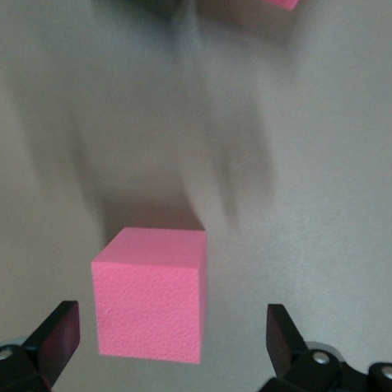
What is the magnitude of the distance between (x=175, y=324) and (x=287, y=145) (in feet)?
0.41

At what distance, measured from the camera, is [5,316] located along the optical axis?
256mm

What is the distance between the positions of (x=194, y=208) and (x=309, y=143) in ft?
0.28

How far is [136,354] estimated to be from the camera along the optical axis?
0.592 ft

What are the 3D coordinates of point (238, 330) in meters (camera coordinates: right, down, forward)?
(0.032, 0.101, 0.238)

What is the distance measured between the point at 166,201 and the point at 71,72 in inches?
4.10

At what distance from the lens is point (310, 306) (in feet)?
0.74

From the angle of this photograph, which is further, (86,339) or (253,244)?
(86,339)

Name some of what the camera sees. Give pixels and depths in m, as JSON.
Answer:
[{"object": "pink-red cube", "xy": [150, 294], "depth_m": 0.170}]

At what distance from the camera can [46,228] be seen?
0.768 feet

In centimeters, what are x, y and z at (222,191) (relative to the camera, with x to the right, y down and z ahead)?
(1.8, -0.3, 21.4)

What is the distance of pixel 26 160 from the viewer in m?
0.22

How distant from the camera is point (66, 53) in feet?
0.67

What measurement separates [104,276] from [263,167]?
118 mm

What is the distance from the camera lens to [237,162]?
0.683 feet

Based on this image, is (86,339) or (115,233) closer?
(115,233)

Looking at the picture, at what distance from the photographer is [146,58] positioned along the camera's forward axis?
199 mm

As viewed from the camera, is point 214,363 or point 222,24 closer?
point 222,24
